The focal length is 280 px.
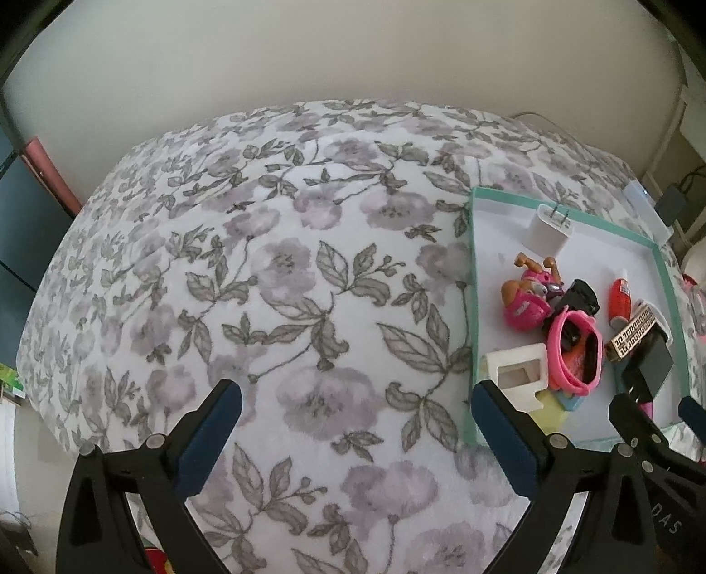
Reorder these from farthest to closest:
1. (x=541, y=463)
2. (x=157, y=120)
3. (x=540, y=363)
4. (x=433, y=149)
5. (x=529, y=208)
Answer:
(x=157, y=120), (x=433, y=149), (x=529, y=208), (x=540, y=363), (x=541, y=463)

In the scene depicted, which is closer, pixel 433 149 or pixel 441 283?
pixel 441 283

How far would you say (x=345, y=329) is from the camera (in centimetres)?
22.2

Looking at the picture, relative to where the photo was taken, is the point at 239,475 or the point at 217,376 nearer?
the point at 239,475

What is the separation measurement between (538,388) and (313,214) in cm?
26.4

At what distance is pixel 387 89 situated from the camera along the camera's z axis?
0.424 meters

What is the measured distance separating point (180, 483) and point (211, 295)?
22.6cm

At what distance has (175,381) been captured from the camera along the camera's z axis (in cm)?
21.0

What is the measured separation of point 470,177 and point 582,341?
0.738 feet

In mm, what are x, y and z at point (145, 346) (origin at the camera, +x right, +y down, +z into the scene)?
(-221, 59, 231)

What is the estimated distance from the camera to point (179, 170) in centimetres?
39.7

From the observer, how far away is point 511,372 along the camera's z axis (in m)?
0.167

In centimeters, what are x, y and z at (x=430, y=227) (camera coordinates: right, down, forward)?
(7.6, -5.9, 26.4)

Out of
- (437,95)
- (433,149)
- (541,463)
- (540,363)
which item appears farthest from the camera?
(437,95)

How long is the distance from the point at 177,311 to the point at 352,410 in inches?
7.98

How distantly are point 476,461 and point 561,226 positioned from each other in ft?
0.698

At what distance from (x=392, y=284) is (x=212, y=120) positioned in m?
0.580

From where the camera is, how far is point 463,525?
13.3 centimetres

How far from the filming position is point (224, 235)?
11.38 inches

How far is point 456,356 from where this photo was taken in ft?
0.660

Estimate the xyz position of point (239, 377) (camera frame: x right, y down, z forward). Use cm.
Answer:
(-9.5, 7.4, 20.9)

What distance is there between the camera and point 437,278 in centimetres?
23.6
